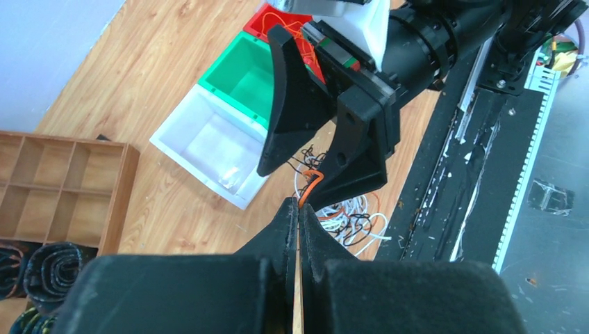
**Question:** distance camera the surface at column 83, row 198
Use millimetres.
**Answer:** It's roughly 523 millimetres from the lens.

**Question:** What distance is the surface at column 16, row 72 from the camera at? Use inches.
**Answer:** 21.3 inches from the camera.

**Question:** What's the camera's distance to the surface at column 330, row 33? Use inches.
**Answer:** About 6.7 inches.

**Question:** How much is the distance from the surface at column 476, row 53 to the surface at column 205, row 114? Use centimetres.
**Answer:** ~50.1 centimetres

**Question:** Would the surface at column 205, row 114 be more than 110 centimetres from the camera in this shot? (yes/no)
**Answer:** no

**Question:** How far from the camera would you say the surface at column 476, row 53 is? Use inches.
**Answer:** About 21.2 inches.

